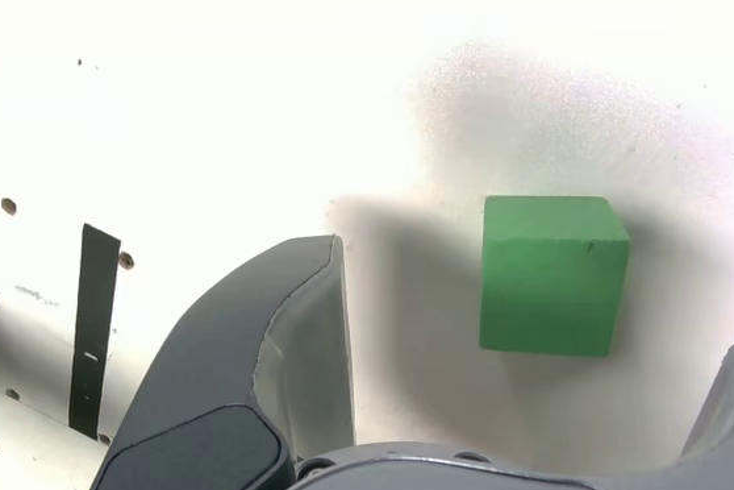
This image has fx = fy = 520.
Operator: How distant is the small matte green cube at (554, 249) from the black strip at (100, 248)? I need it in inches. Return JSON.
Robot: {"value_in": 7.9}
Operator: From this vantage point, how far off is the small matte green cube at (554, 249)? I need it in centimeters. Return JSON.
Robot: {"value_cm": 14.9}
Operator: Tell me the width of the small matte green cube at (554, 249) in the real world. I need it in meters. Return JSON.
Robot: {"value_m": 0.040}
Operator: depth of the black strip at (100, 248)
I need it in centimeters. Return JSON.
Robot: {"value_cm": 24.4}
